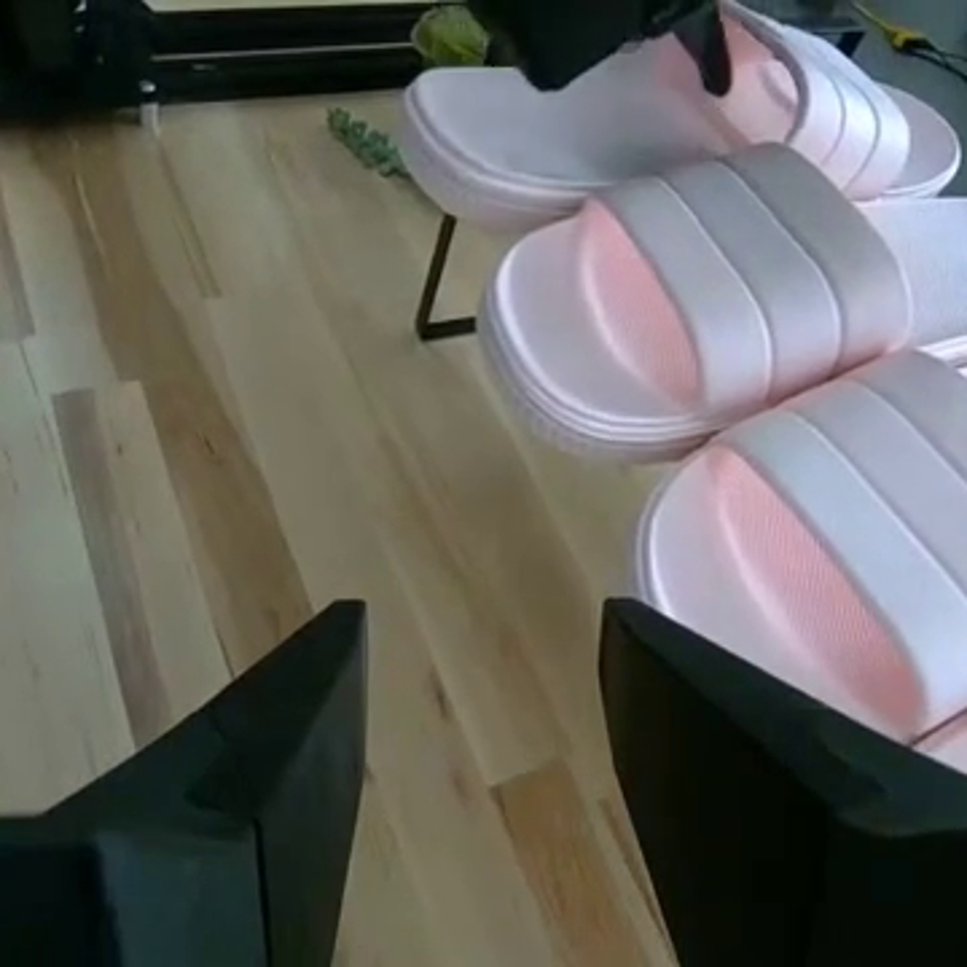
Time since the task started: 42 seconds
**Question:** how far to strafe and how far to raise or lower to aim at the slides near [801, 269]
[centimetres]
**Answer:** 10.8 right, 2.3 up

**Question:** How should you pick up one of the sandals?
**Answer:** Grip it gently by the strap or the edge of the sole, without squashing it or knocking the others.

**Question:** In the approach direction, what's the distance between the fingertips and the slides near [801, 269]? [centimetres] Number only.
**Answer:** 17.8

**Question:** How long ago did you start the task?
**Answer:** I started the task 42 seconds ago.

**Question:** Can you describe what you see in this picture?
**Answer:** Several pale pink slide sandals sit at the right above a light wood surface, with dark gripper jaws at the bottom and a black gripper-like object reaching in at the top.

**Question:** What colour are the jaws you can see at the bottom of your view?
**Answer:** They are black.

